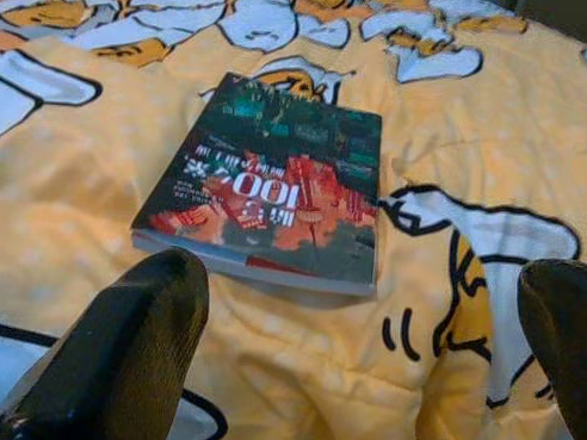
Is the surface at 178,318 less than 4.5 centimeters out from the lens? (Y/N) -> N
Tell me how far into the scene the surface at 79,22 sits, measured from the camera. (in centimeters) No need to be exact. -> 61 centimeters
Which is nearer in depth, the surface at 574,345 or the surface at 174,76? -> The surface at 574,345
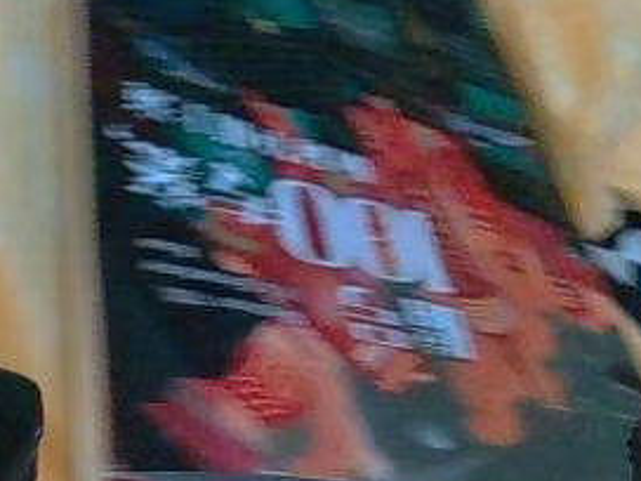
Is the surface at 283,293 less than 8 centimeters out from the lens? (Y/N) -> N
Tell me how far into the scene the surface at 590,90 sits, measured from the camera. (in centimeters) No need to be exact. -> 30 centimeters
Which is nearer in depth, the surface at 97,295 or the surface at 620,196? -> The surface at 97,295
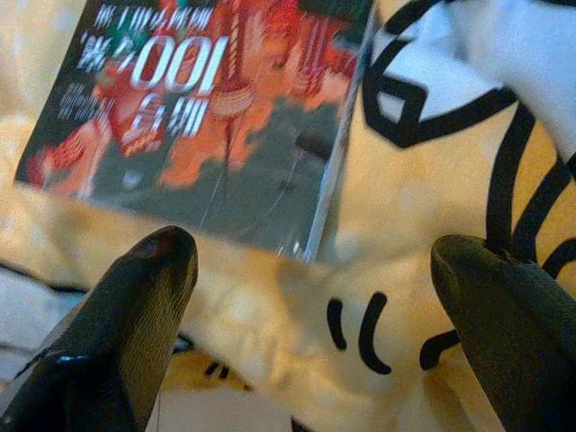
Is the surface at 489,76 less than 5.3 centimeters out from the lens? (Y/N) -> N
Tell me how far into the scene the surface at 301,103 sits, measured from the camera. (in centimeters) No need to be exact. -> 12 centimeters
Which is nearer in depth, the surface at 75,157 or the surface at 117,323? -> The surface at 117,323
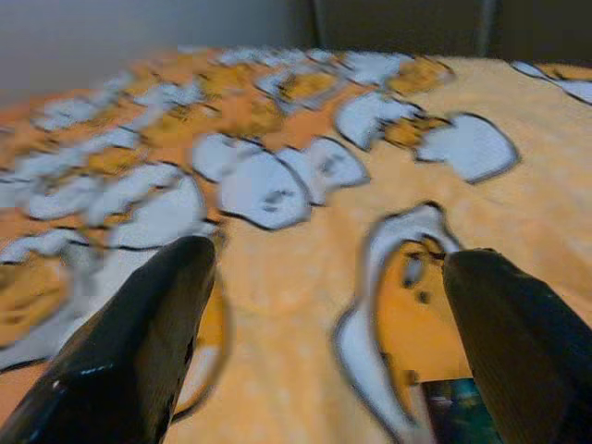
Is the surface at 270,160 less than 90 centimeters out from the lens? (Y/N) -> Y
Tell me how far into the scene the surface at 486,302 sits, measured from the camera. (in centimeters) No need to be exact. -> 8 centimeters
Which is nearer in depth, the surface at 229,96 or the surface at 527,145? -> The surface at 527,145
